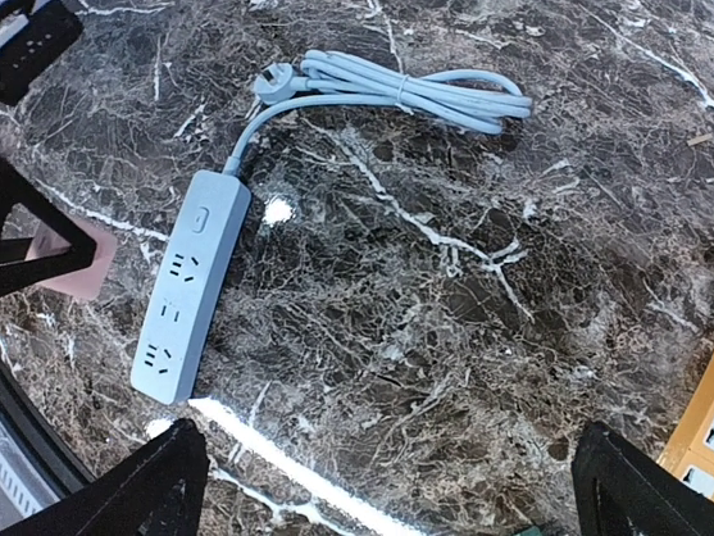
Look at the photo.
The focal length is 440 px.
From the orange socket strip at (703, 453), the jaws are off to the left as seen in the photo.
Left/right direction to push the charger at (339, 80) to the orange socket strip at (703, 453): right.
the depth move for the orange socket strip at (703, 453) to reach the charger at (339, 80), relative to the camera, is farther
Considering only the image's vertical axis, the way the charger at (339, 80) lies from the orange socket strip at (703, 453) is up.
